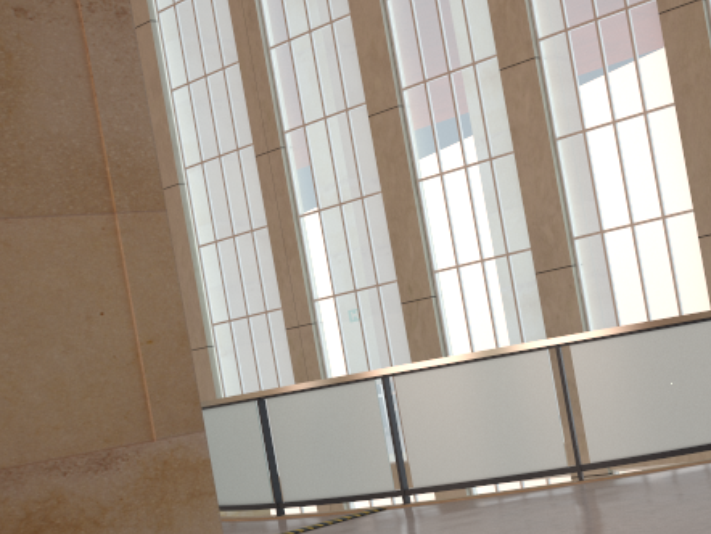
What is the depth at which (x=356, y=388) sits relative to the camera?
18.4 meters

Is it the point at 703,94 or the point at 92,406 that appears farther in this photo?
the point at 703,94

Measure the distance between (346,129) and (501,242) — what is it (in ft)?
14.1

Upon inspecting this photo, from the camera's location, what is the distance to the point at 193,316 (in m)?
30.8

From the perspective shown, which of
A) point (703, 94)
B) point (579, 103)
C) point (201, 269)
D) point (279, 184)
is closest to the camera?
point (703, 94)

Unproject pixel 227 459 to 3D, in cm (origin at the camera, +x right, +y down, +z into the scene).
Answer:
(-184, 279, 2078)

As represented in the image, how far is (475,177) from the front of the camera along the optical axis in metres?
25.0

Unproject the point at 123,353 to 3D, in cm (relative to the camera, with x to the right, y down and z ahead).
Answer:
(-205, 77, 1292)

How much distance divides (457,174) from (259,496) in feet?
25.5

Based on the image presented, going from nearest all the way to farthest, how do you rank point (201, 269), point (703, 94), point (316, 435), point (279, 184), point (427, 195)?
point (316, 435) → point (703, 94) → point (427, 195) → point (279, 184) → point (201, 269)

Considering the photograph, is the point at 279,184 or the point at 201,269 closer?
the point at 279,184

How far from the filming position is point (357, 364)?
90.1ft

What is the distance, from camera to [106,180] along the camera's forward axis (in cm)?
1314

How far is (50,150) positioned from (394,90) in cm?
1380

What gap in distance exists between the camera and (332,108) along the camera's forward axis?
2746 centimetres

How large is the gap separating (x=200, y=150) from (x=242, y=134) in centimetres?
136

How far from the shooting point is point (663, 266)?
2221 centimetres

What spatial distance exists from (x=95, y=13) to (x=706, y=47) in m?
11.0

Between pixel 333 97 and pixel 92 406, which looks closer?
pixel 92 406

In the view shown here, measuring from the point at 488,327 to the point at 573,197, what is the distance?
2997mm

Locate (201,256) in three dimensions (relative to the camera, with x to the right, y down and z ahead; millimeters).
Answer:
(-3210, -202, 30660)

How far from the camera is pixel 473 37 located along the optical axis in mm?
24775

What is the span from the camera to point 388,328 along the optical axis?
26.8 m
